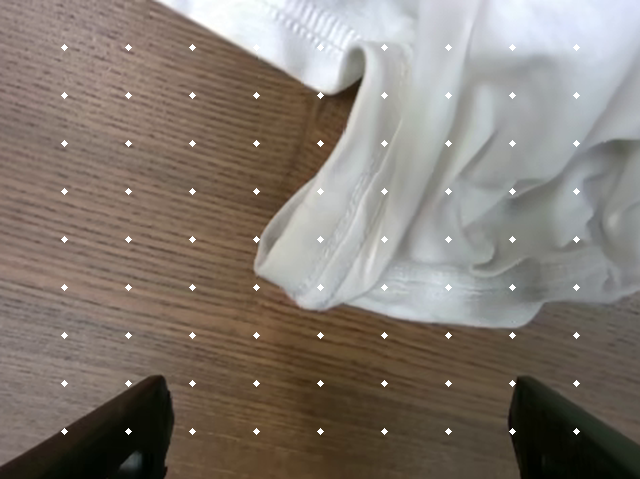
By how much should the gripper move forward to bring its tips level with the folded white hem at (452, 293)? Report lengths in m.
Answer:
0.051 m
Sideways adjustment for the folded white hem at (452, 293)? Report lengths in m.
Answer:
right 0.036 m
